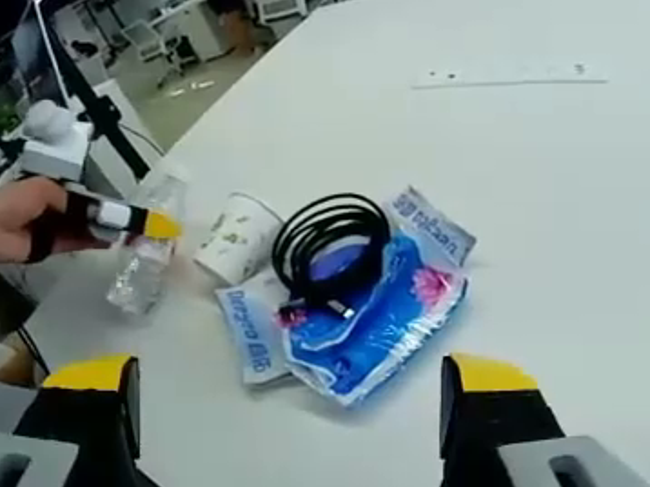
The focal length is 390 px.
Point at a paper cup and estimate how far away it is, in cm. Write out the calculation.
Pixel: (238, 244)
Endpoints: (218, 279), (263, 204)
Span in pixels = sqrt((263 - 218)**2 + (279 - 204)**2) = 87 px
Actual span ~ 8.2 cm
Distance from the camera = focal length * actual span / span in pixels = 390 * 8.2 / 87 = 36.8 cm
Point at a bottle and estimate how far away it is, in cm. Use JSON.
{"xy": [138, 286], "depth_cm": 39.0}
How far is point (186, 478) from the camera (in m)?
0.232
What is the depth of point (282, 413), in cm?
25.4
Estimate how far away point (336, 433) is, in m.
0.226
